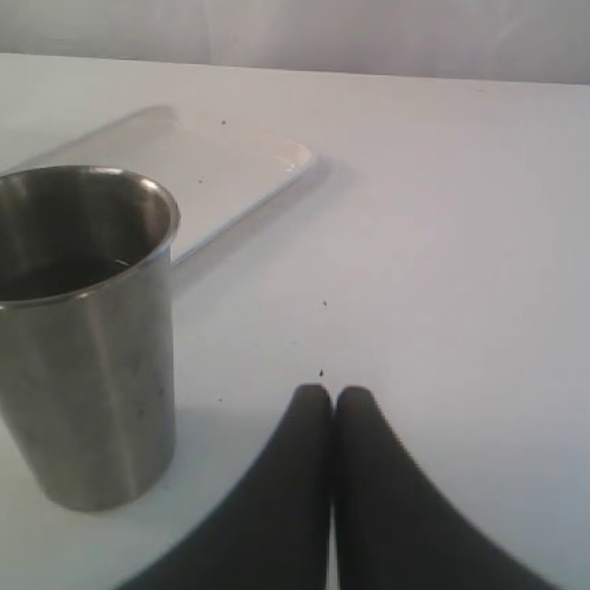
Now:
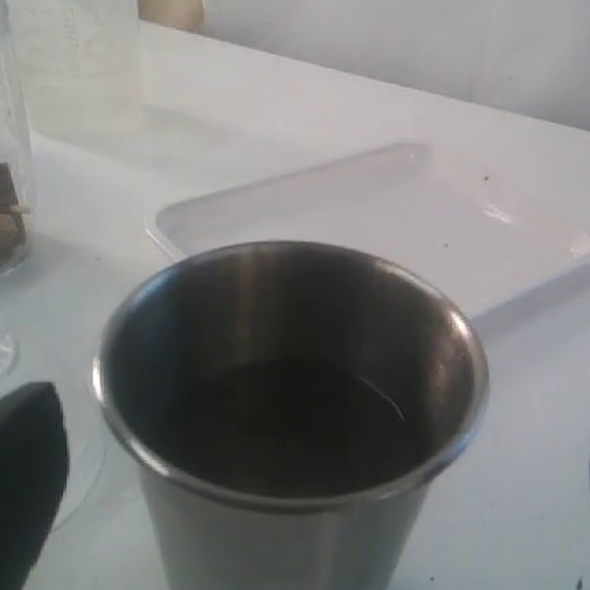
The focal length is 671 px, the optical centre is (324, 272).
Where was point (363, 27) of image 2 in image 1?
[90, 13]
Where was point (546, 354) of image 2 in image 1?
[285, 239]
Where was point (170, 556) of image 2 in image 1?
[1, 387]
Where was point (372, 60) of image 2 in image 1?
[107, 42]
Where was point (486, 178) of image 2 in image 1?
[225, 122]
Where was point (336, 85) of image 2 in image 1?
[80, 70]
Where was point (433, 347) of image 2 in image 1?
[148, 213]
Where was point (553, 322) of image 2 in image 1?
[289, 217]
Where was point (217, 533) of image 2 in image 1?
[20, 336]
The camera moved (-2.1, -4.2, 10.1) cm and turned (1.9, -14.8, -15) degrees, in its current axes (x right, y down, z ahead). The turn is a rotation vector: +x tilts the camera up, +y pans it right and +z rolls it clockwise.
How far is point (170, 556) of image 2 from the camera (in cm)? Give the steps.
Match in image 1: (1, 387)
Lens distortion: small
With the camera's turn undone = (1, 387) rotated by (-1.9, 14.8, 15) degrees = (173, 340)
Shift in y = 340 - 556 = -216 px
Pixels from centre = 340 - 272 = 68 px
Depth = (focal length · move down - pixels from centre · move ahead) / shift = (671 · (-4.2) - 68 · 10.1) / (-216) = (-2818.2 - 686.8) / (-216) = -3505 / (-216) = 16.2 cm
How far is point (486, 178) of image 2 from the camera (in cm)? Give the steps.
Match in image 1: (225, 122)
Lens distortion: small
With the camera's turn undone = (225, 122) rotated by (-1.9, 14.8, 15) degrees = (437, 147)
Shift in x = 437 - 486 = -49 px
Pixels from centre = 437 - 324 = 113 px
Depth = (focal length · move right - pixels from centre · move ahead) / shift = (671 · (-2.1) - 113 · 10.1) / (-49) = (-1409.1 - 1141.3) / (-49) = -2550.4 / (-49) = 52.0 cm
